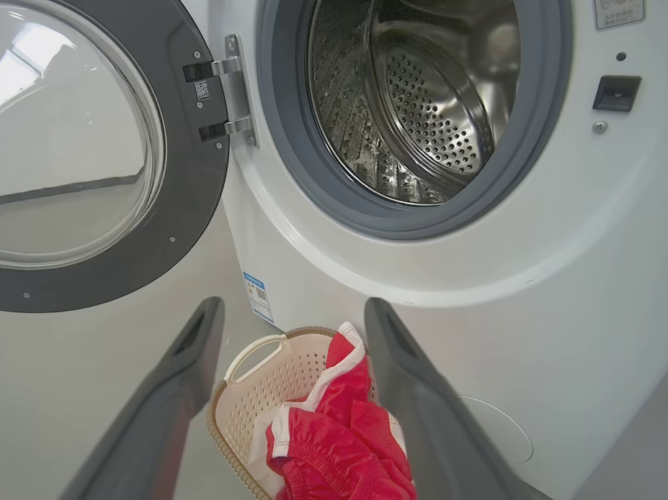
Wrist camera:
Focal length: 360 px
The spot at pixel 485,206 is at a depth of 36.8 cm.
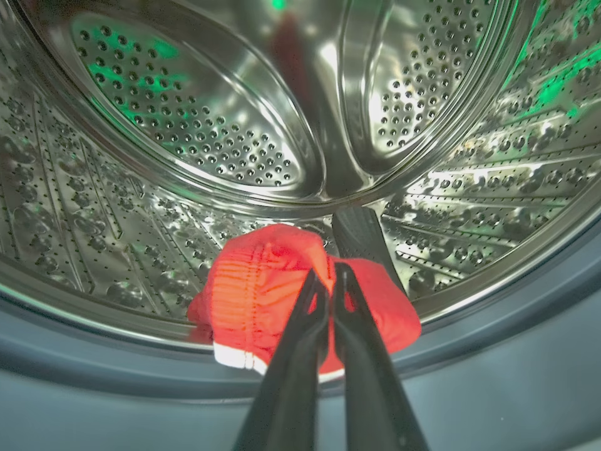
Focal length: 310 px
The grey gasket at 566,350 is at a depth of 12.4 cm.
